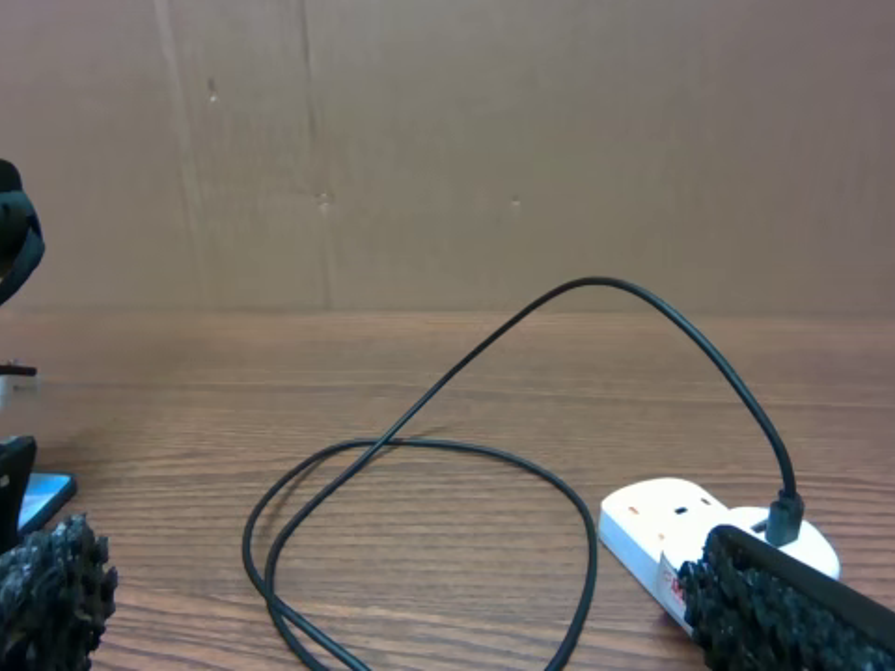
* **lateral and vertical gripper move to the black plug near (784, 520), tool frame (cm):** right by 15.6, then down by 10.4
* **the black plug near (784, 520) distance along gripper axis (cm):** 12.5
